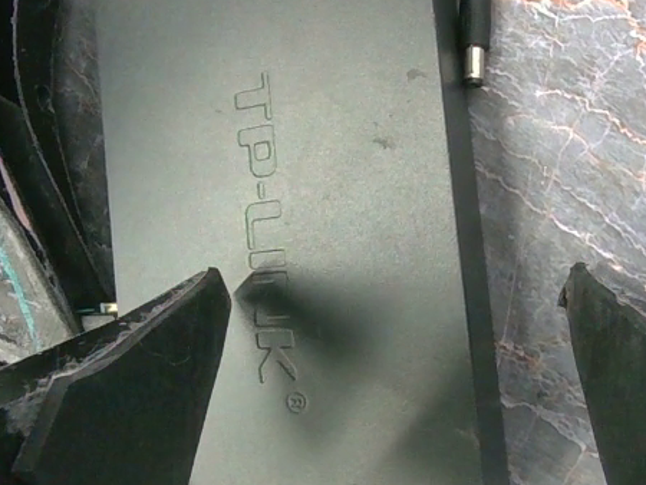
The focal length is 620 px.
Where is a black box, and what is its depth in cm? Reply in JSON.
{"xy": [289, 138], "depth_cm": 15.3}
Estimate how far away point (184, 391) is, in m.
0.12
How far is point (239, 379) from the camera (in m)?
0.16
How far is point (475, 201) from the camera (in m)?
0.16
